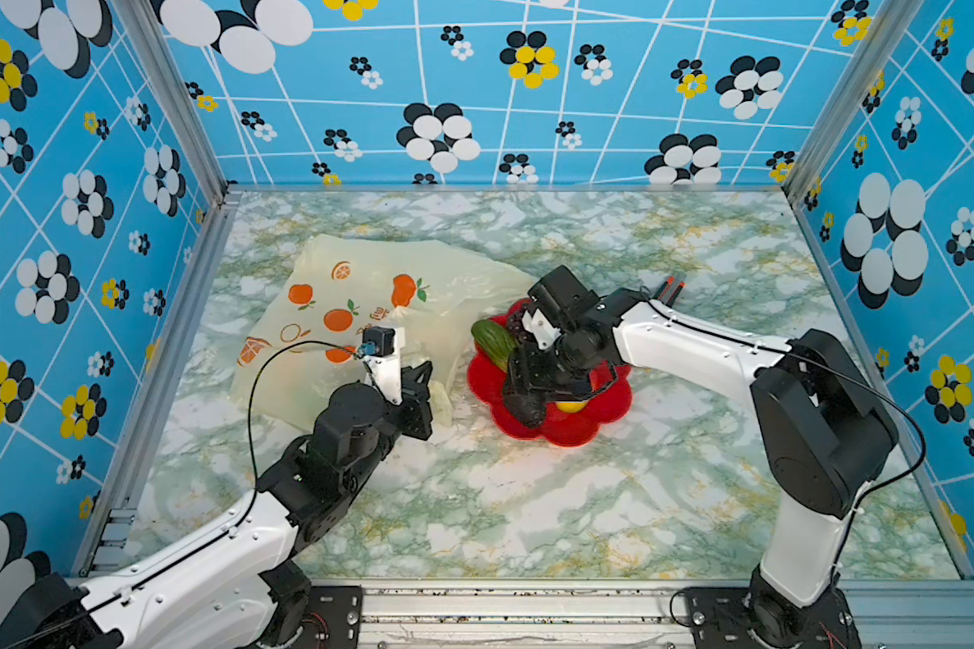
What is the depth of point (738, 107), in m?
1.125
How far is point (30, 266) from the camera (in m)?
0.758
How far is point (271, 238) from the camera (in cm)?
115.3
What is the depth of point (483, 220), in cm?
118.5
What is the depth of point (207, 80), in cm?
107.4
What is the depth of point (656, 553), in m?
0.804
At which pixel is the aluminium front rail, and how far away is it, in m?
(366, 630), 0.752 m
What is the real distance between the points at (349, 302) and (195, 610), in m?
0.528
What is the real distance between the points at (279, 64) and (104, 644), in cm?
87.1
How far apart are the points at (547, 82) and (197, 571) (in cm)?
89.6
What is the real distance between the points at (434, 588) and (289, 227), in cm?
68.7
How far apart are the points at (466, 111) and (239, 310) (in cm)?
54.5
